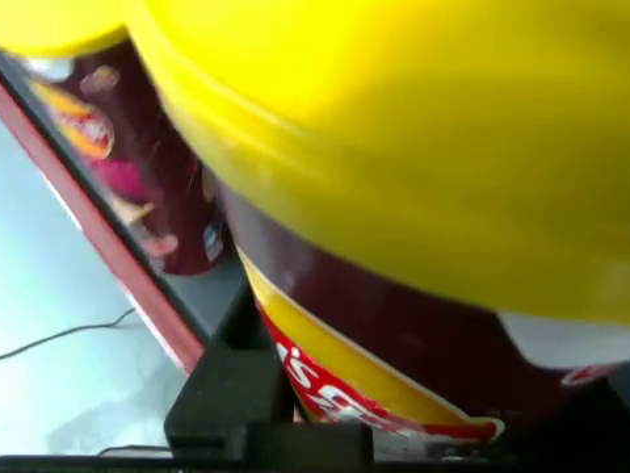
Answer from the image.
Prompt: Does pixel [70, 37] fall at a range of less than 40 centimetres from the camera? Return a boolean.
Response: True

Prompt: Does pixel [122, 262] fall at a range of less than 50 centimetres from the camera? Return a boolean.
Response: True

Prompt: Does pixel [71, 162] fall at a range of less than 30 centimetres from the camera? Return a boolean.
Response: False

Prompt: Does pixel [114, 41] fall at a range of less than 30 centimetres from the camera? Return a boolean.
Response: True

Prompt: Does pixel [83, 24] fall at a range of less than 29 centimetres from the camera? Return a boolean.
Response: True

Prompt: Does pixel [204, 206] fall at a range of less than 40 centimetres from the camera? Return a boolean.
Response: True

